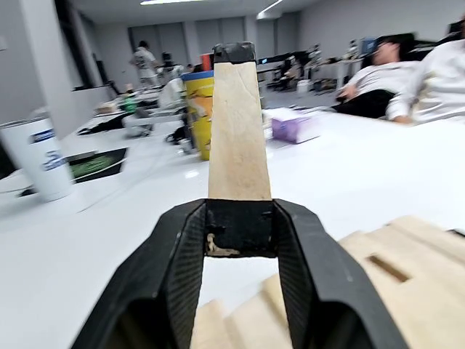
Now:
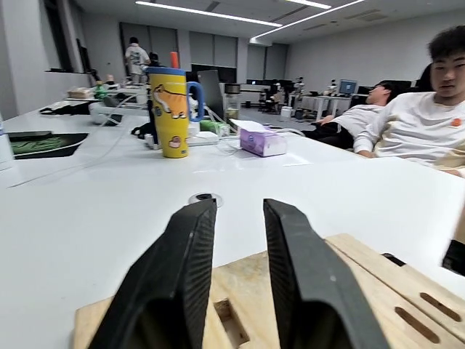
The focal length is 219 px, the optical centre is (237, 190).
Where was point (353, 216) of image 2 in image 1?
[408, 194]
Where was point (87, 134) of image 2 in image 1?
[126, 149]
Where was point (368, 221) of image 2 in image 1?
[425, 198]
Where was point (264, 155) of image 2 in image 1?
[298, 141]
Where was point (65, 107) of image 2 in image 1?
[100, 125]
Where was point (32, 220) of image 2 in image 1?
[113, 237]
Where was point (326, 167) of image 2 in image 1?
[367, 144]
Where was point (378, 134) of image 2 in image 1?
[414, 95]
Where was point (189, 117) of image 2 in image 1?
hidden
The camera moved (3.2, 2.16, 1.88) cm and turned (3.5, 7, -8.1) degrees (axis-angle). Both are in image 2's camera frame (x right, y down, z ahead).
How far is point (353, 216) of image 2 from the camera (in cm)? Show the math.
Match in image 1: (408, 194)
Lens distortion: small
Without the rotation = (408, 194) rotated by (-3.5, -7, 8.1) degrees = (366, 227)
Parallax in x = 366 - 353 = 13 px
Pixels from centre = 366 - 237 = 129 px
Depth = (focal length * move right - pixels from centre * move ahead) / parallax = (219 * 3.2 - 129 * 1.88) / 13 = (700.8 - 242.52) / 13 = 458.28 / 13 = 35.3 cm
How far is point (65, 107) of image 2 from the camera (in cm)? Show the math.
Match in image 1: (100, 125)
Lens distortion: small
Without the rotation = (100, 125) rotated by (-3.5, -7, 8.1) degrees = (74, 113)
Parallax in x = 74 - 65 = 9 px, too small to triangulate
Depth by eye ≈ 111.3 cm
